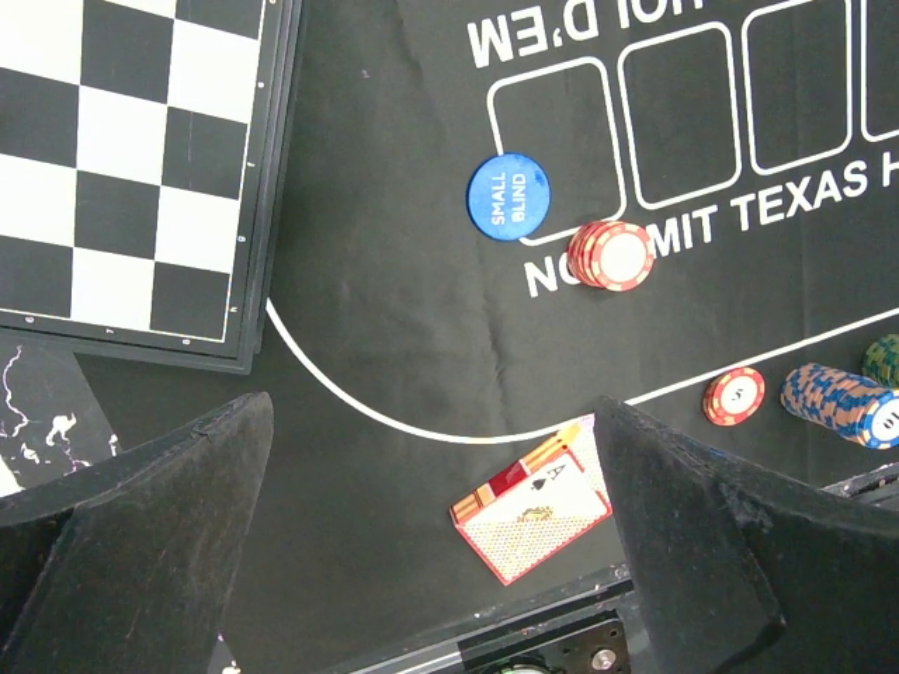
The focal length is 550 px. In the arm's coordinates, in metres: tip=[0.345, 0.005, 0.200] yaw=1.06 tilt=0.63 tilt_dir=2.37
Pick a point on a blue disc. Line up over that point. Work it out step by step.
Blue disc: at (510, 195)
Where the gripper would land: (377, 290)
Gap right in the picture ≈ 0.078 m
Gap up in the picture ≈ 0.054 m
Picture right, in the arm's axes = (cos(yaw), sin(yaw)) = (cos(1.06), sin(1.06)) = (0.489, 0.872)
Picture up, in the arm's axes = (-sin(yaw), cos(yaw)) = (-0.872, 0.489)
Move = gap right × picture right + gap up × picture up = 0.078 × (0.489, 0.872) + 0.054 × (-0.872, 0.489) = (-0.009, 0.094) m
New position = tip + move = (0.345, 0.005) + (-0.009, 0.094) = (0.336, 0.099) m
Distance to move = √((-0.009)² + 0.094²) = 0.094 m
Already lined up (within 0.02 m)? 0.094 ≥ 0.02, so no
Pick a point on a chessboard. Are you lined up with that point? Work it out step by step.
Chessboard: at (145, 106)
Where the gripper would land: (377, 290)
Gap right in the picture ≈ -0.104 m
Gap up in the picture ≈ 0.093 m
Picture right, in the arm's axes = (cos(yaw), sin(yaw)) = (cos(1.06), sin(1.06)) = (0.489, 0.872)
Picture up, in the arm's axes = (-sin(yaw), cos(yaw)) = (-0.872, 0.489)
Move = gap right × picture right + gap up × picture up = -0.104 × (0.489, 0.872) + 0.093 × (-0.872, 0.489) = (-0.132, -0.045) m
New position = tip + move = (0.345, 0.005) + (-0.132, -0.045) = (0.213, -0.040) m
Distance to move = √((-0.132)² + (-0.045)²) = 0.139 m
Lined up (within 0.02 m)? 0.139 ≥ 0.02, so no
